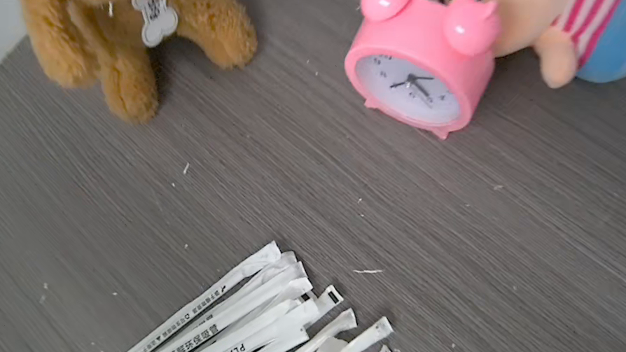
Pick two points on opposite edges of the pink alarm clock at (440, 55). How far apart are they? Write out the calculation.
Actual size ≈ 9.3 cm
Opposite edges: (363, 24), (491, 75)
Apparent size = sqrt((491 - 363)^2 + (75 - 24)^2) = 138 px
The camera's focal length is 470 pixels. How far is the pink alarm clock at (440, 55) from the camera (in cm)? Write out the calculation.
Distance = focal length * actual size / apparent size = 470 * 9.3 / 138 = 31.7 cm
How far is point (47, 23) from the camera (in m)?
0.307
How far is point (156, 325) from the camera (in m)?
0.396
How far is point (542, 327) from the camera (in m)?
0.352
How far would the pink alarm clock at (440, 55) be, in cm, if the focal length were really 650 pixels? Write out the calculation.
Distance = focal length * actual size / apparent size = 650 * 9.3 / 138 = 43.8 cm
